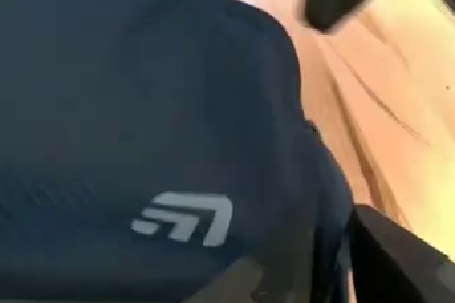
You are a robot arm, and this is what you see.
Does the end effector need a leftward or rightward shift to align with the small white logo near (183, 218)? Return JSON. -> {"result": "left"}
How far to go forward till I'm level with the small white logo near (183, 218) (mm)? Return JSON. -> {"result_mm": 45}
